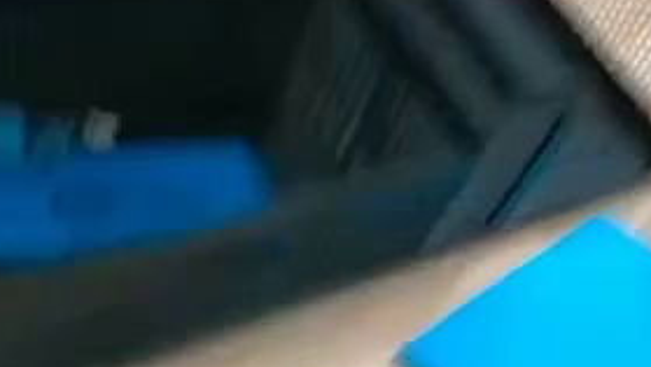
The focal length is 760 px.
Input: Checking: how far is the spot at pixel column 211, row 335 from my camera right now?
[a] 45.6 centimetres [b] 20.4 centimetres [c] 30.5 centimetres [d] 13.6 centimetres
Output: d
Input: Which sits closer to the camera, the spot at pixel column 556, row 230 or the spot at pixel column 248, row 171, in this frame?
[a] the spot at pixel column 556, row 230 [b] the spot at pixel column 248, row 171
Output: b
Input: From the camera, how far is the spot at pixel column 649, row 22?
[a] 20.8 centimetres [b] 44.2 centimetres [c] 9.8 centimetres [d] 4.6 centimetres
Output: a
